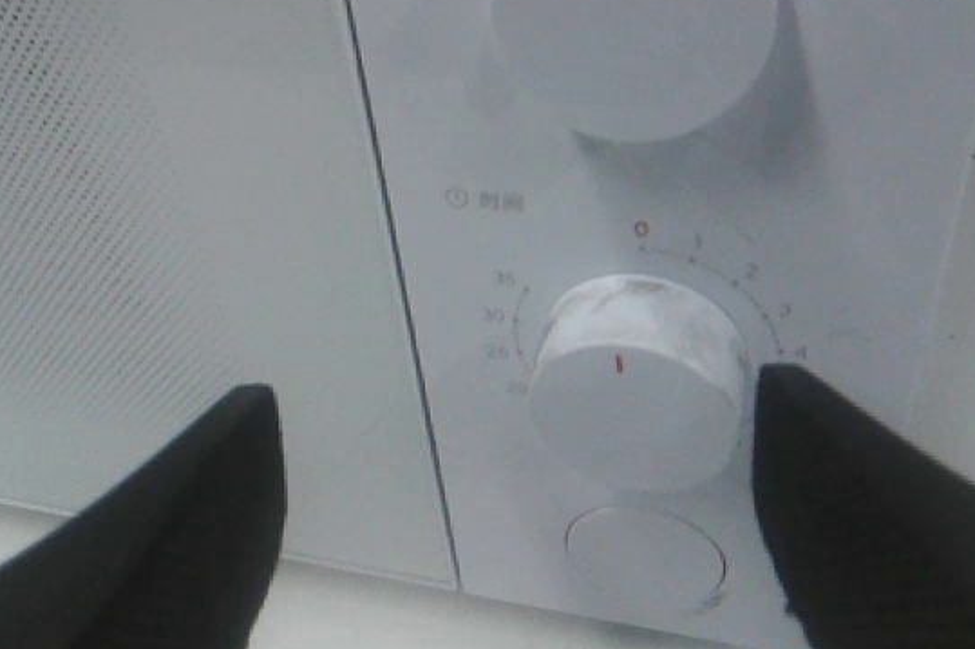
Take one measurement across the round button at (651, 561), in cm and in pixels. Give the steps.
Real size ≈ 3.5 cm
Opposite edges: (566, 533), (722, 585)
Apparent size = sqrt((722 - 566)^2 + (585 - 533)^2) = 164 px
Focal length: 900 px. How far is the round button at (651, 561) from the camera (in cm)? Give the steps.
Depth = focal length * real size / apparent size = 900 * 3.5 / 164 = 19.2 cm
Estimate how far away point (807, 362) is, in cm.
15.5
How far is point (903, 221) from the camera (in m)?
0.14
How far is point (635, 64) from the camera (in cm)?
11.4
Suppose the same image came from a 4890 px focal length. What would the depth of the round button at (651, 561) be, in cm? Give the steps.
Depth = focal length * real size / apparent size = 4890 * 3.5 / 164 = 104.4 cm
